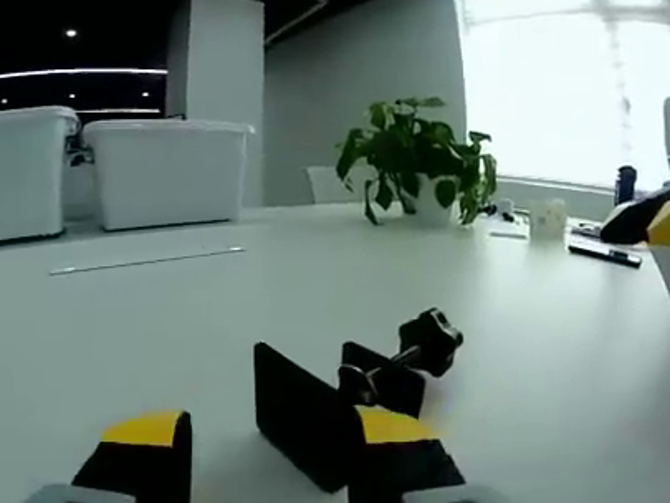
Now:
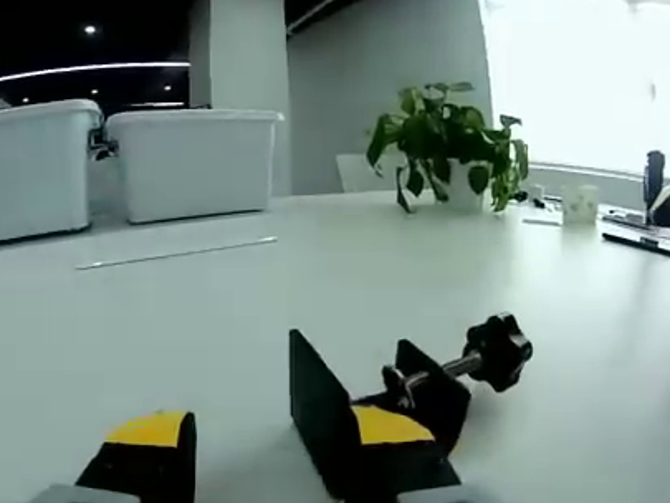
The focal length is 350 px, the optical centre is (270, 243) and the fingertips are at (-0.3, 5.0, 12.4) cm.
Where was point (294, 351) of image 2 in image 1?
[261, 363]
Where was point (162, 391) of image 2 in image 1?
[138, 392]
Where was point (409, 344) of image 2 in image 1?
[355, 345]
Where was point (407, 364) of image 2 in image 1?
[357, 362]
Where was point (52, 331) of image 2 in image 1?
[30, 333]
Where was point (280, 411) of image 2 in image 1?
[248, 418]
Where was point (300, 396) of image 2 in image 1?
[267, 404]
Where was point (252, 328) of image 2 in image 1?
[222, 335]
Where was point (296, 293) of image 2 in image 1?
[266, 301]
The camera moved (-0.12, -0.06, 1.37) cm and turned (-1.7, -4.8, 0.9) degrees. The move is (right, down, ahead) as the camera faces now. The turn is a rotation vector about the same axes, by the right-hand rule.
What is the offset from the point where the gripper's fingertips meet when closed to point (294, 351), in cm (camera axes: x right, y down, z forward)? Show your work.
In image 1: (261, 363)
Lens distortion: small
Without the rotation = (261, 363) rotated by (1.7, 4.8, -0.9) degrees = (292, 352)
Disparity in x = 292 - 294 = -2 px, too small to triangulate
Depth by eye ≈ 13.6 cm
Right of the camera ≈ 1.0 cm
Down from the camera ≈ 4.4 cm
From the fingertips = (right, down, depth) - fingertips = (1.0, 4.4, 13.6) - (-0.3, 5.0, 12.4) = (1.3, -0.6, 1.2) cm
Between the fingers? maybe
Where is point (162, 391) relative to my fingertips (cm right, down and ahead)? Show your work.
In image 1: (138, 392)
Lens distortion: too large to triangulate
Depth by eye ≈ 17.5 cm
Right of the camera ≈ -6.0 cm
Down from the camera ≈ 8.2 cm
From the fingertips = (right, down, depth) - fingertips = (-6.0, 8.2, 17.5) - (-0.3, 5.0, 12.4) = (-5.7, 3.2, 5.1) cm
Between the fingers? no
